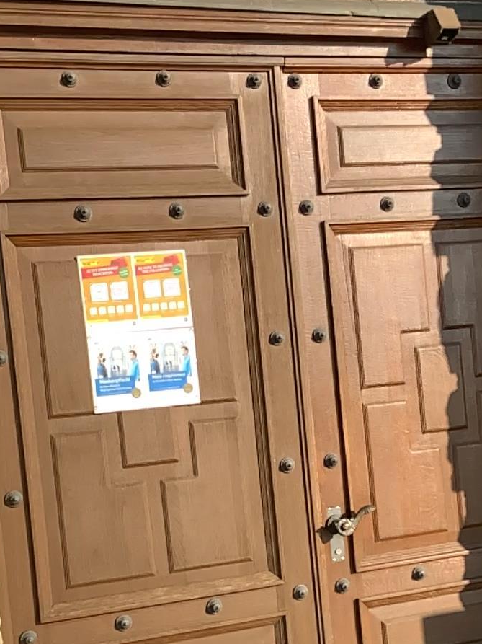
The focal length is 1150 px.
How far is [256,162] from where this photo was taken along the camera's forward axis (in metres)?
4.65

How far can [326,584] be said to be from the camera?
183 inches

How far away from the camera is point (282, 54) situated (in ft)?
15.5

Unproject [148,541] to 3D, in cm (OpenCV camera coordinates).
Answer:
(-37, 86, 446)

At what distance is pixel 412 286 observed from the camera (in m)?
4.79

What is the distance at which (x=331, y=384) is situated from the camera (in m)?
4.71

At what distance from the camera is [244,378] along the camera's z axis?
15.2ft

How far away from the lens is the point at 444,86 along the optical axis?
4.91 metres

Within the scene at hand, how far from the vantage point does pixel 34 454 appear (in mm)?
4327

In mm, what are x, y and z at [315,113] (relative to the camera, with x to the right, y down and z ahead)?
(302, -835, 4722)

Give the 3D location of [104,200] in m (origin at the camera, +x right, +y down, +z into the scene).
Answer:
(-0.52, -0.46, 4.46)

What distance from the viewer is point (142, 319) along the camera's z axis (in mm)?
4479
